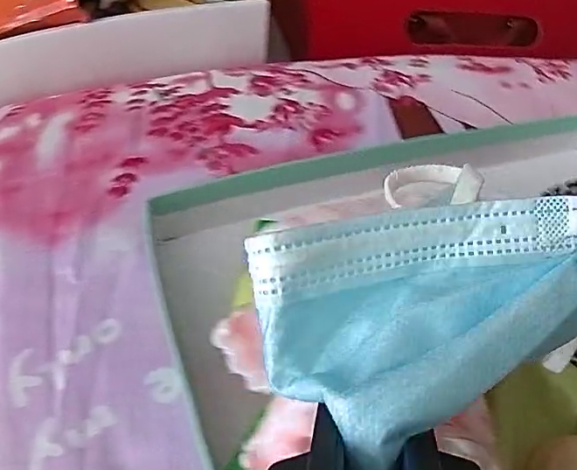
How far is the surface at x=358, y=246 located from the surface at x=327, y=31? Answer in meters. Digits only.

0.376

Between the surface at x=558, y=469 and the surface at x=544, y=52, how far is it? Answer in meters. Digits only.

0.466

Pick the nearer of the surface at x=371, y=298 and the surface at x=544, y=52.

surface at x=371, y=298

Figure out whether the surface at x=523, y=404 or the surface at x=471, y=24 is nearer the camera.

surface at x=523, y=404

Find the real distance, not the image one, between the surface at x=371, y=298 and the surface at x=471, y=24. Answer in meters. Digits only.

0.449

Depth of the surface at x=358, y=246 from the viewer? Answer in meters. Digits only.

0.120

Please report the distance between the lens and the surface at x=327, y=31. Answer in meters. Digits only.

0.448

